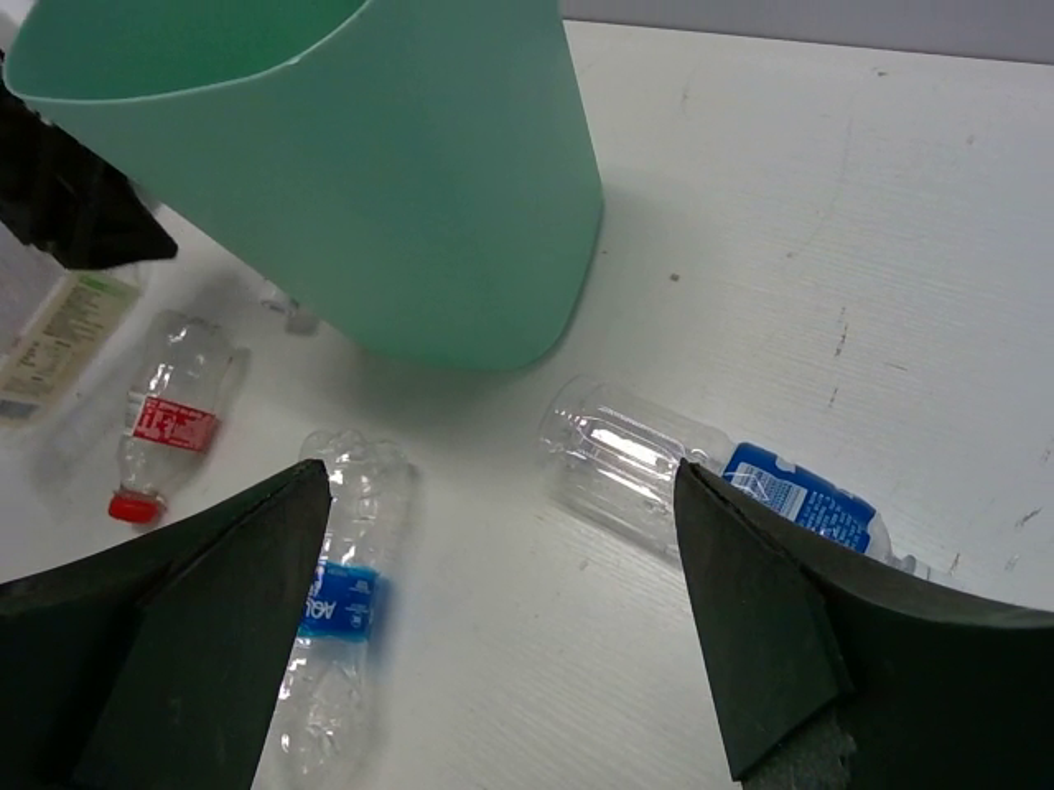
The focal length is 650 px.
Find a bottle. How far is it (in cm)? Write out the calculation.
Pixel: (173, 395)
Opposite edges: (126, 411), (214, 431)
Apparent span = √((214 - 126)² + (431 - 411)²) = 90 px
Real span ≈ 7.3 cm
Distance = focal length · real span / apparent span = 650 · 7.3 / 90 = 52.7 cm
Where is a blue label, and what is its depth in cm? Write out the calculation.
Pixel: (338, 609)
Opposite edges: (333, 636), (344, 566)
Apparent span = √((344 - 333)² + (636 - 566)²) = 71 px
Real span ≈ 3.8 cm
Distance = focal length · real span / apparent span = 650 · 3.8 / 71 = 34.8 cm
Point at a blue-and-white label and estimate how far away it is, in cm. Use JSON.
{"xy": [799, 494], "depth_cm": 29.6}
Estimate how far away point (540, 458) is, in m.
0.408
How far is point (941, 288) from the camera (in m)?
0.372
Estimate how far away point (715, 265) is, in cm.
42.5
